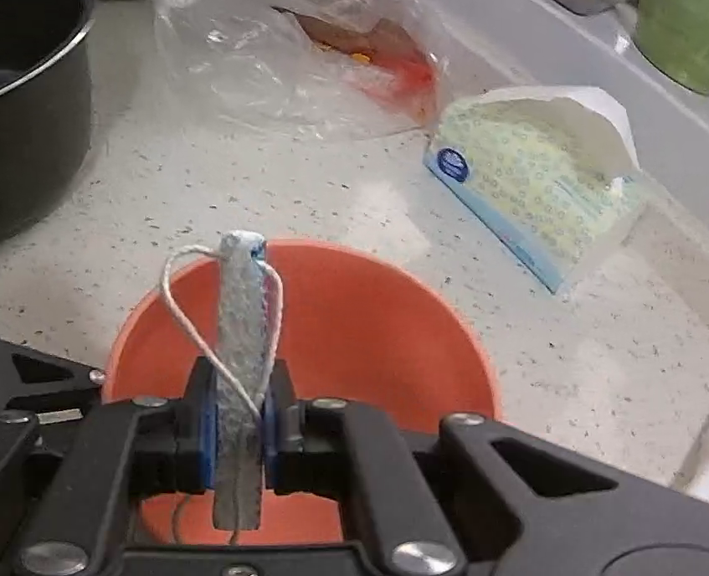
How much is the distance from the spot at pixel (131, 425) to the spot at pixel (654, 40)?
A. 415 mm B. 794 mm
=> A
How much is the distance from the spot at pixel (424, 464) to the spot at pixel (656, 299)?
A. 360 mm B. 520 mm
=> A
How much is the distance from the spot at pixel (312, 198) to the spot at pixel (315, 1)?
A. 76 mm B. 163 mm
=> B
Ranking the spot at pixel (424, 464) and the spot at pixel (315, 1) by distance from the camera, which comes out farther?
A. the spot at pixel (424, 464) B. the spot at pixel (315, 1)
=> B
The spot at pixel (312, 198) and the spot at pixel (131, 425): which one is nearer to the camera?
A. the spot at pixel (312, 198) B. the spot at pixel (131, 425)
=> B
